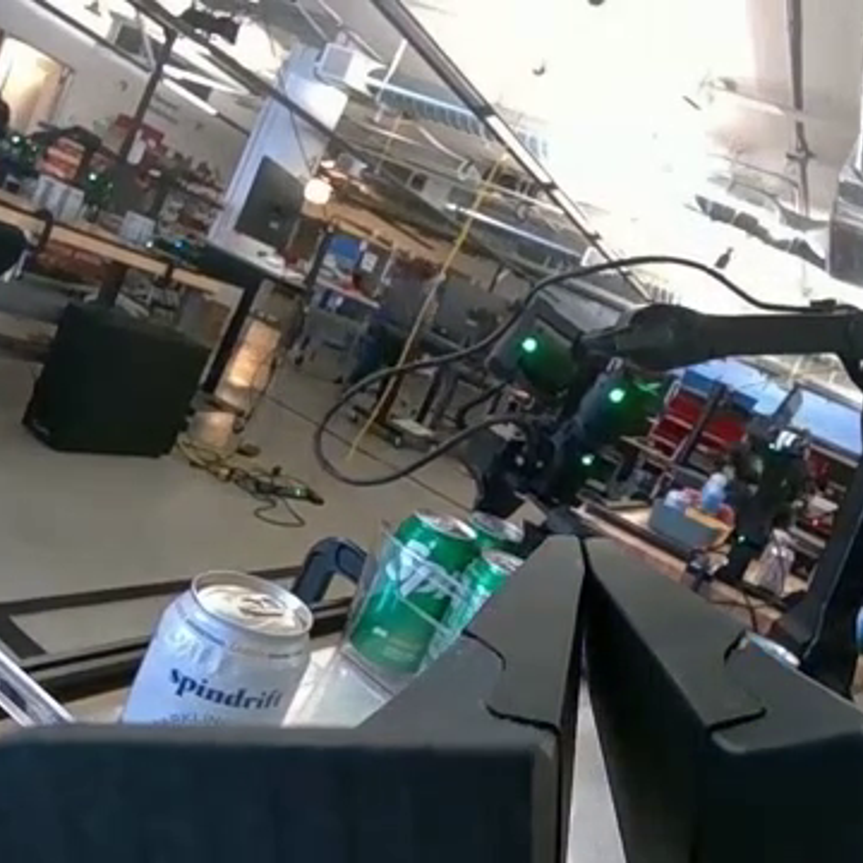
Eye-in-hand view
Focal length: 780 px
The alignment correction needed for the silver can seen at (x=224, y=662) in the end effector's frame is 13.1 centimetres to the left and 13.8 centimetres down.
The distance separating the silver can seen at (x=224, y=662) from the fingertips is 25.4 centimetres.
